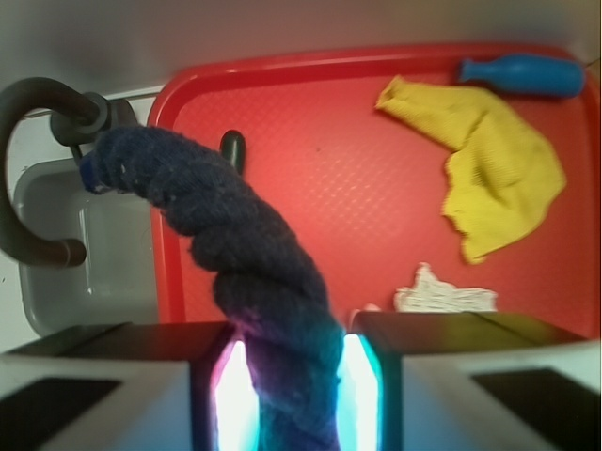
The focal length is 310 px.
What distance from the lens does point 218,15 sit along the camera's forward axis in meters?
0.214

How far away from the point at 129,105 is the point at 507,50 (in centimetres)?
34.1

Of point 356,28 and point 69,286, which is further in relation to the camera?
point 69,286

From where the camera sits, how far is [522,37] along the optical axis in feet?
0.790

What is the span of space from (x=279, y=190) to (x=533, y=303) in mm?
248

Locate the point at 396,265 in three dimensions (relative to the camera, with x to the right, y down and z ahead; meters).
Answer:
(0.096, 0.031, 0.268)

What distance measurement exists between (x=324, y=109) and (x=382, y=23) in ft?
0.257

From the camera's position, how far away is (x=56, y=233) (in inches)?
11.75

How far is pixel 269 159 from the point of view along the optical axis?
275 millimetres

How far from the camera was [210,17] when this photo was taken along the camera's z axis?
0.703 feet

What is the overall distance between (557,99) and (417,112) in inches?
5.46

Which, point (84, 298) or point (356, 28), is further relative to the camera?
point (84, 298)

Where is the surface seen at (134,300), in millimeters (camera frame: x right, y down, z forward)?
(-147, 68, 294)

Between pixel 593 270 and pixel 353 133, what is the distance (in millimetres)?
253

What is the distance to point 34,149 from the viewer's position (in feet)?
0.982

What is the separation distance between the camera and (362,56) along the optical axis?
256 mm

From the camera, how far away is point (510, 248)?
260 millimetres

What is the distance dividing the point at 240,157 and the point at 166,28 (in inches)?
4.35

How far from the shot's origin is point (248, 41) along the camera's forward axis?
243 mm

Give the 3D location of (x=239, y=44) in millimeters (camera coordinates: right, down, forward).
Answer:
(-38, -150, 245)
